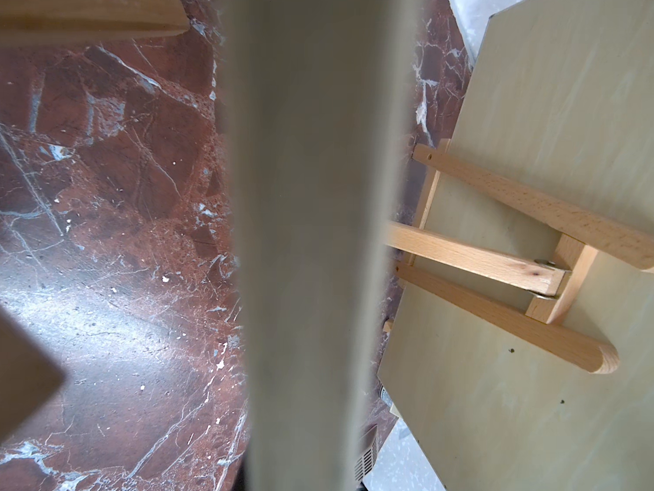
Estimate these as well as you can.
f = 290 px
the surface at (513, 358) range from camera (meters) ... 0.265
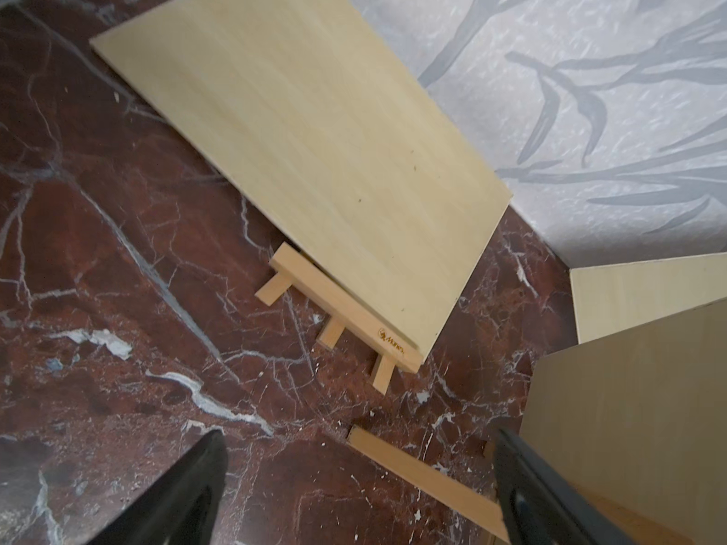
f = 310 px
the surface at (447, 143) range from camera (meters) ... 0.450
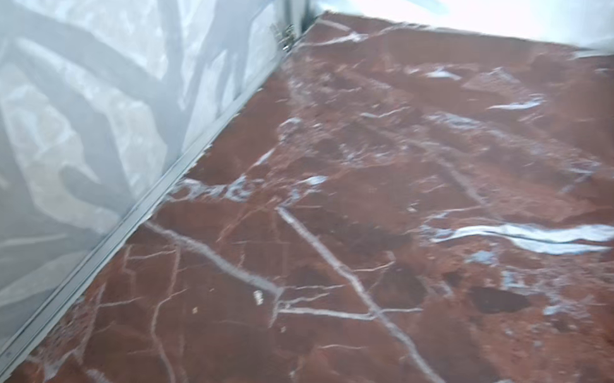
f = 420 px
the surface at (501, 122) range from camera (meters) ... 0.317
